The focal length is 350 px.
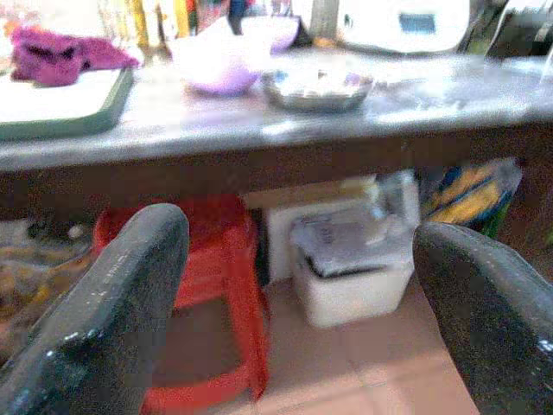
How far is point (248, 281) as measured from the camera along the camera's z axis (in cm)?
70.0

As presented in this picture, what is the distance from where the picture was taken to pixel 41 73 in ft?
1.453

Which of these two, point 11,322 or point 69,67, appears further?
point 11,322

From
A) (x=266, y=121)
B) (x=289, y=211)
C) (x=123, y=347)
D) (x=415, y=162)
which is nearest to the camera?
(x=123, y=347)

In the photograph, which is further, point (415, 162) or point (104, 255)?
point (415, 162)

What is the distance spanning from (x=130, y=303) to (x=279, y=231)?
1005mm

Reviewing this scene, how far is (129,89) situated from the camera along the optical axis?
21.08 inches

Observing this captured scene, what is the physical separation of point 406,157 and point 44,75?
0.492 m

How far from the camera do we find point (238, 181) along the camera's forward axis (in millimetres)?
442

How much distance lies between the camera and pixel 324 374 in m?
0.922

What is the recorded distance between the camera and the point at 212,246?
2.077ft

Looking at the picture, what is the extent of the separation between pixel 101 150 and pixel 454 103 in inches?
18.15

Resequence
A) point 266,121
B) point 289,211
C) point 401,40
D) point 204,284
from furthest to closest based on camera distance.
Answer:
point 289,211, point 401,40, point 204,284, point 266,121

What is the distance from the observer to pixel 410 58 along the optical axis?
794mm

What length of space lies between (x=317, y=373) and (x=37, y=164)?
825 millimetres

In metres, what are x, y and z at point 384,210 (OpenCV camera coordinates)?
(0.324, 0.011, 1.089)

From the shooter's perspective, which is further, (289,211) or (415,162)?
(289,211)

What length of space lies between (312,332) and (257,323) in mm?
337

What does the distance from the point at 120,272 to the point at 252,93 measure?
1.572ft

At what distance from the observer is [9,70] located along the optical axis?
0.509m

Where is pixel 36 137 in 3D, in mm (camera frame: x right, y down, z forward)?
(-253, -72, 362)

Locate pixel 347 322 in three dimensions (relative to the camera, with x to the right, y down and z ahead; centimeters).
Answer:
(20.4, 35.1, 106.2)

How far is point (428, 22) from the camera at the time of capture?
2.682ft
